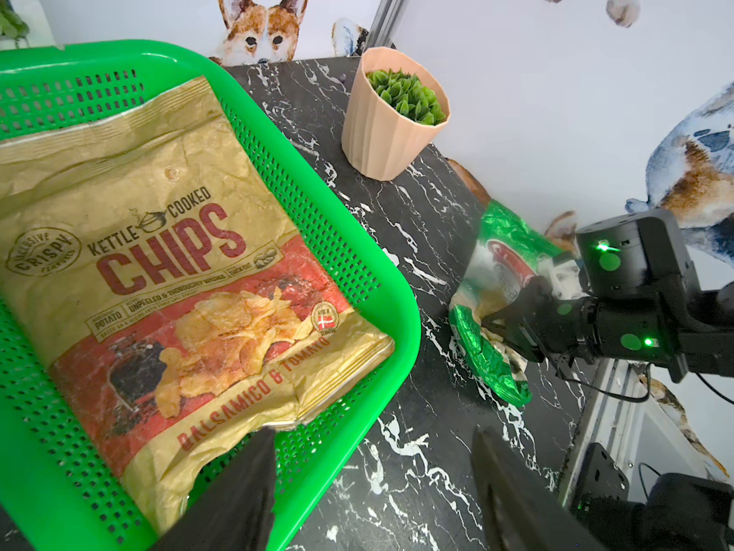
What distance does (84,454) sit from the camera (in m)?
0.19

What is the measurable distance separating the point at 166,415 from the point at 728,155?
0.64 meters

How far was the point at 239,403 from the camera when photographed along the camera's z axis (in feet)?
0.75

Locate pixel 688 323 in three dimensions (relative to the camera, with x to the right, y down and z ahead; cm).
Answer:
(25.2, 3.5, 23.1)

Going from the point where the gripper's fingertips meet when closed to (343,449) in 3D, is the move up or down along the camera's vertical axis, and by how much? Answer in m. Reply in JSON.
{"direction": "down", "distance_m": 0.067}

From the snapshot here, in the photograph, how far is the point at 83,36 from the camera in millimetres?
351

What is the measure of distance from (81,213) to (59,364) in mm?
126

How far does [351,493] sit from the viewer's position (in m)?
0.30

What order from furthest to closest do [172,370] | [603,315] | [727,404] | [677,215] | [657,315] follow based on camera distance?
[727,404]
[677,215]
[603,315]
[657,315]
[172,370]

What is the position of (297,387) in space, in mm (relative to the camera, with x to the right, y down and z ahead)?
(-55, 82, 249)

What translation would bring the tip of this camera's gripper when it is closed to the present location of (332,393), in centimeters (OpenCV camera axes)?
(-3.1, 4.0, 15.6)

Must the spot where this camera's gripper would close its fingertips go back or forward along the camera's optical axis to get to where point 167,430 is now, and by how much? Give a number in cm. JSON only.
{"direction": "forward", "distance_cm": 10.3}

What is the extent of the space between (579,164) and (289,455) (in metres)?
0.58

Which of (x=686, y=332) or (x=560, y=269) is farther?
(x=560, y=269)

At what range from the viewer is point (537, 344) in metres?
0.35

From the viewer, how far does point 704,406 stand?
0.51m

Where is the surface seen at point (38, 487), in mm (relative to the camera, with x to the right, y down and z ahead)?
(-161, 97, 160)

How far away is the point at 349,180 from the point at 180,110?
0.22m

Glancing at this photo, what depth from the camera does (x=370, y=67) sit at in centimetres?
41.0

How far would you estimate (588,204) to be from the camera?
51.7cm

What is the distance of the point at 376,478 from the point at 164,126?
15.13 inches

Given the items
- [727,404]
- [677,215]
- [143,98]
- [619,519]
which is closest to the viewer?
[143,98]

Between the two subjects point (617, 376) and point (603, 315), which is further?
point (617, 376)

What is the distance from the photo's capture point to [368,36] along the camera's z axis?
0.62 meters

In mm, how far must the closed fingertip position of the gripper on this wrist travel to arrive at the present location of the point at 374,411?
153

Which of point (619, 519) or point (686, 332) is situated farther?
point (619, 519)

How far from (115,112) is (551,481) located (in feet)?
2.08
